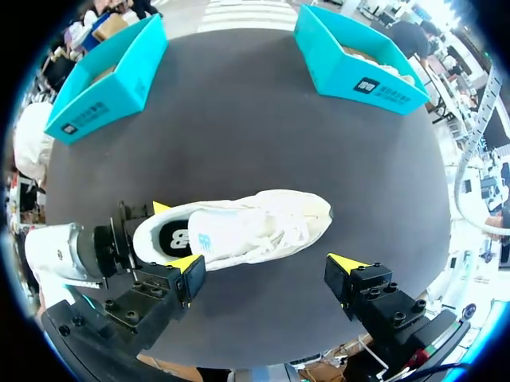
Input: From the camera's viewpoint, would 'go right of the shoe' be a good hint for finding the black insole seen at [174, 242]?
Output: No
Input: If the black insole were exchanged with the shoe, would the black insole have to travel rightward in the camera's view?
Output: Yes
